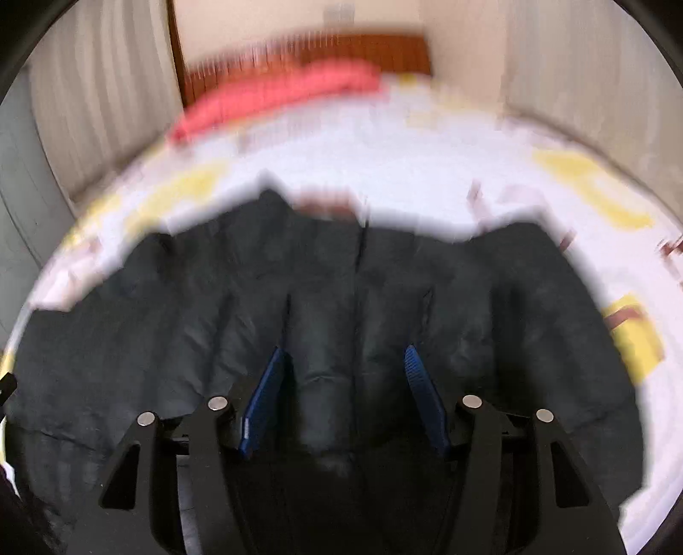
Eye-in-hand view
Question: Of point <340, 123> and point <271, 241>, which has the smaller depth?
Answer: point <271, 241>

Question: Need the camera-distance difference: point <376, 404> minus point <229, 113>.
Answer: -70.2 centimetres

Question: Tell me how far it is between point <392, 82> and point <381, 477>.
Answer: 165.9 centimetres

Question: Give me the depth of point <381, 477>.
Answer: 8.5 centimetres

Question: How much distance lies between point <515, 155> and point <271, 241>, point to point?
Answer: 48.4 centimetres

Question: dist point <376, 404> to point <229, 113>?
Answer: 113.3 centimetres

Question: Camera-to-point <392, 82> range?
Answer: 114.9 centimetres

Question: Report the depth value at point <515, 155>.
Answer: 38.6 centimetres

